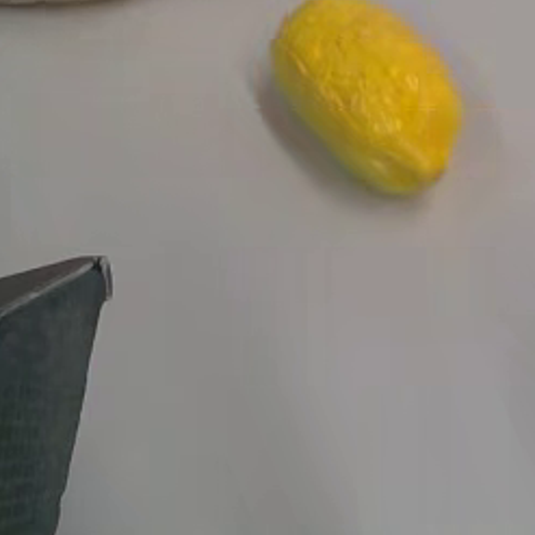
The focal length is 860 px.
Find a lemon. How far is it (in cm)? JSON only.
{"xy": [364, 89], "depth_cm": 25.0}
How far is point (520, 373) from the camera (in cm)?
23.9
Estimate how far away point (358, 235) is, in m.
0.268
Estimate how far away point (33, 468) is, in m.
0.080
